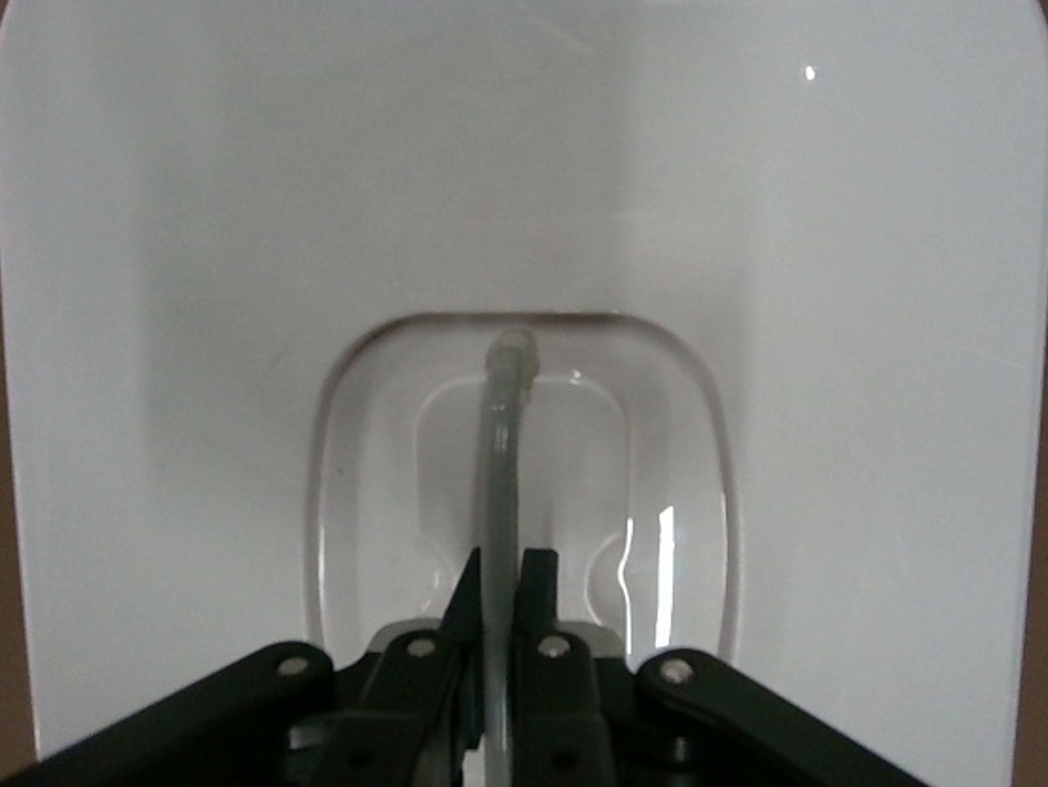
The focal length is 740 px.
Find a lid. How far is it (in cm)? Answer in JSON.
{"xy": [512, 124], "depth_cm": 15.6}
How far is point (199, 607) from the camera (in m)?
0.173
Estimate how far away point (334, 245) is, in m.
0.160
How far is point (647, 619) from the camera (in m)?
0.168
